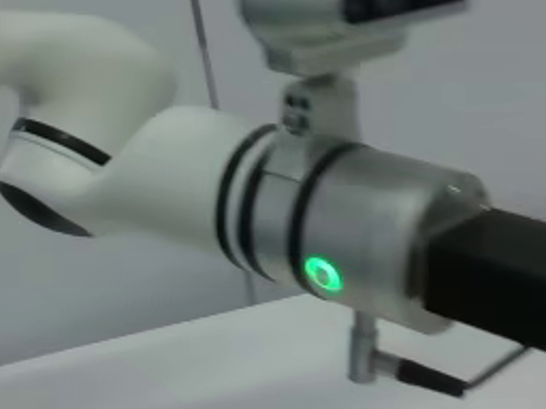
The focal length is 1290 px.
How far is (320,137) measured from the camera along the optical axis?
495 millimetres

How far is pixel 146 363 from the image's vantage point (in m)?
0.791

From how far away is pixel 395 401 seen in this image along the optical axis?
2.268ft

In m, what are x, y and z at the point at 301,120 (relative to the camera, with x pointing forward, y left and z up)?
(0.497, -0.011, 0.032)

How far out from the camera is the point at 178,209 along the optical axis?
0.517m

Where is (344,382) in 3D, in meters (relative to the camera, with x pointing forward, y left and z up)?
(0.722, -0.039, -0.098)

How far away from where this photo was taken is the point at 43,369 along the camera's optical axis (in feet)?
2.663

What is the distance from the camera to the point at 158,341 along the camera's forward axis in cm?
82.1

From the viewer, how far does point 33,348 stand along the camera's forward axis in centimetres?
84.6

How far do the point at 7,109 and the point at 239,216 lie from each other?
0.346 metres

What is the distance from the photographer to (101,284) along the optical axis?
0.841m

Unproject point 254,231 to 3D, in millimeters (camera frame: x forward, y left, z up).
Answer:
(494, 7, -10)

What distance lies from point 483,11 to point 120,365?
324mm

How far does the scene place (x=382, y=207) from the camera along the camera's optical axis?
0.465 metres
